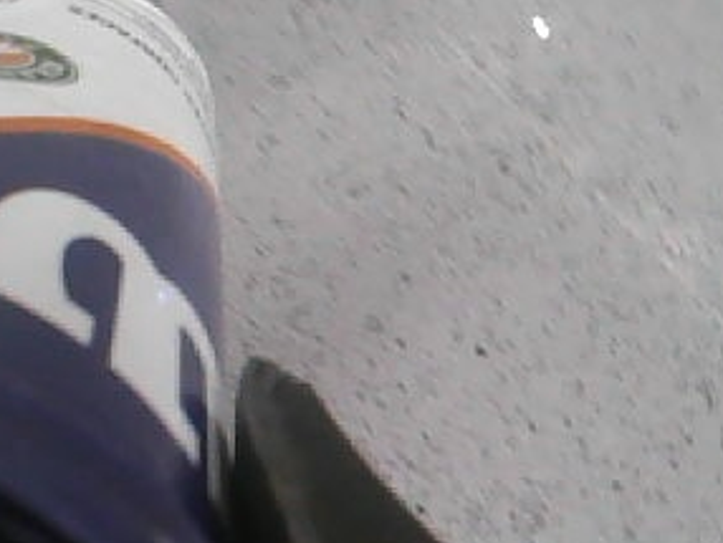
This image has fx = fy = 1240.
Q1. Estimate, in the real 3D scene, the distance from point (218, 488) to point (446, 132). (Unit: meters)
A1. My estimate is 0.275 m.

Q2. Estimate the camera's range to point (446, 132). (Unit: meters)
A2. It's about 0.370 m away.

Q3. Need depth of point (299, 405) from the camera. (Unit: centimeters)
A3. Maybe 11.3 cm.

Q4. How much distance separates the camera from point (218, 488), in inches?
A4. About 4.1 in.

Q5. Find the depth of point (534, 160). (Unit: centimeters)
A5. Depth: 37.5 cm.

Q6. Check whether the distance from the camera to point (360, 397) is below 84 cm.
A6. Yep

